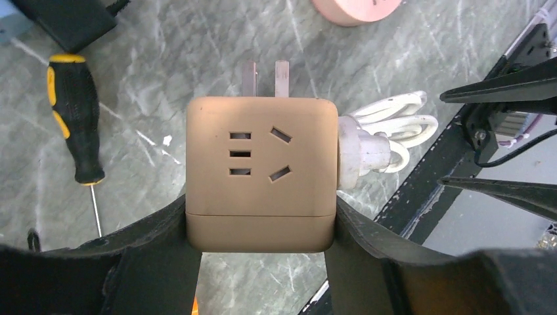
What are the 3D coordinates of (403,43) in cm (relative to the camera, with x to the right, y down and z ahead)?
(13.7, -12.6, 30.6)

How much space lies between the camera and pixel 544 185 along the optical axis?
0.150 meters

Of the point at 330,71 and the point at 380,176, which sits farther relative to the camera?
the point at 380,176

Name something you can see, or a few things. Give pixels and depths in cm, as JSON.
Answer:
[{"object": "counter", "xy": [164, 65], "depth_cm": 20.9}, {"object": "tan cube socket", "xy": [261, 173], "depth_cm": 10.0}, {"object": "plug", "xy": [360, 153], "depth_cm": 11.2}, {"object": "yellow-and-black screwdriver", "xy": [75, 118], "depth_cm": 17.3}]

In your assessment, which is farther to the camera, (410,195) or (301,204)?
(410,195)

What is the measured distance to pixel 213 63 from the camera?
224mm

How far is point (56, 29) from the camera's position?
15.6 cm

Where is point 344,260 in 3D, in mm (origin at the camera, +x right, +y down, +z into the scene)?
(23, 35, 97)

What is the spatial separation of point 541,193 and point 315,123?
13.9cm

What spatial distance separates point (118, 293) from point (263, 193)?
0.168 ft

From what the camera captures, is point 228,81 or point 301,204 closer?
point 301,204

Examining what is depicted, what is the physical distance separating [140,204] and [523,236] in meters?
0.743

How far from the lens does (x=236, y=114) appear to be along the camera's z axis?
0.098 meters

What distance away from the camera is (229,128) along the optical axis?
0.323 feet

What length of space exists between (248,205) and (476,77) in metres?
0.415

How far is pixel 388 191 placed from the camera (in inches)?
14.16

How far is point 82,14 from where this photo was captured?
0.524ft

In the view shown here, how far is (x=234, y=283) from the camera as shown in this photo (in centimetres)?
29.0
